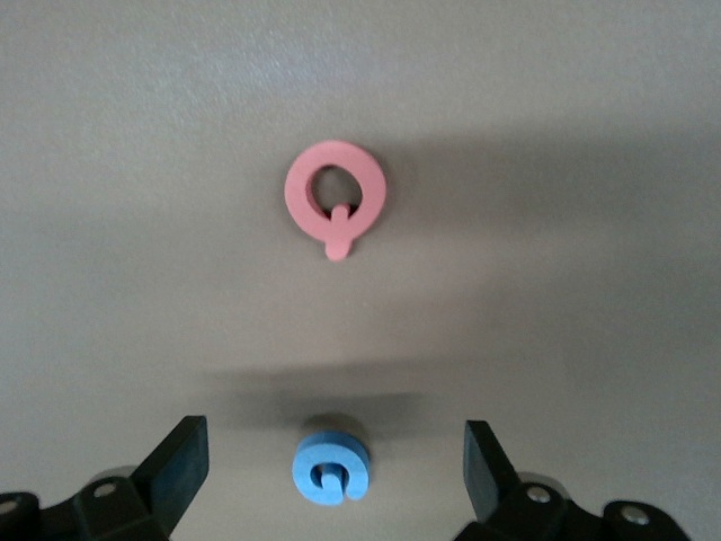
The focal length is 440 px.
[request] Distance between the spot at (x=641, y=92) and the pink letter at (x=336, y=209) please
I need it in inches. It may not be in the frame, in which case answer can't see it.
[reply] 4.0
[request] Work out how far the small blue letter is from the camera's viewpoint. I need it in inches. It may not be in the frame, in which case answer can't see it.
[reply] 7.1
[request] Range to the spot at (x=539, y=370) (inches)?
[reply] 6.5
